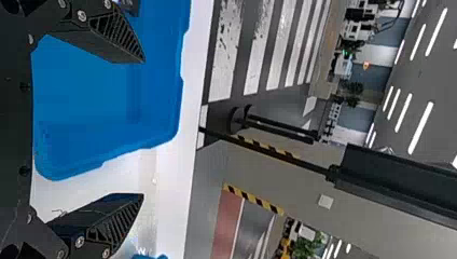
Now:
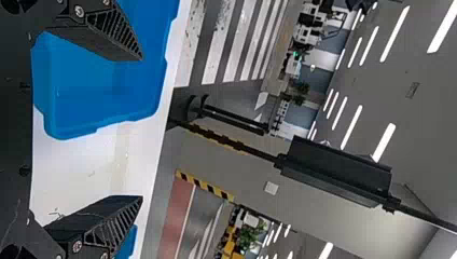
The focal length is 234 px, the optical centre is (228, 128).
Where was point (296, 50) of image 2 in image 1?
[345, 48]
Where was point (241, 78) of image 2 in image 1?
[286, 84]
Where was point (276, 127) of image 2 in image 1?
[328, 132]
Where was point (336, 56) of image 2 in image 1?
[394, 49]
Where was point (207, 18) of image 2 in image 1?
[244, 28]
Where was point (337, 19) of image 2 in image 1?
[392, 9]
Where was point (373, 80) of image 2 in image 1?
[445, 71]
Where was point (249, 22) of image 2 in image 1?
[290, 25]
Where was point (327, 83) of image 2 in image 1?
[385, 80]
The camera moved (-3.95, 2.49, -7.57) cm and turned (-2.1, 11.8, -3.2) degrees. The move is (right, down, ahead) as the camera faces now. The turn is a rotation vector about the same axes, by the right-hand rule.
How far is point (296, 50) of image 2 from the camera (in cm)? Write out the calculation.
Match in image 1: (345, 48)
Lens distortion: small
Without the rotation = (345, 48) rotated by (2.1, -11.8, 3.2) degrees = (295, 50)
Shift in x = 295 − 296 = -1 px, too small to triangulate
Depth ≈ 936.0 cm
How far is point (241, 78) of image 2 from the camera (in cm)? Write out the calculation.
Match in image 1: (286, 84)
Lens distortion: small
Without the rotation = (286, 84) rotated by (2.1, -11.8, 3.2) degrees = (239, 78)
Shift in x = 239 − 241 = -2 px, too small to triangulate
Depth ≈ 443.5 cm
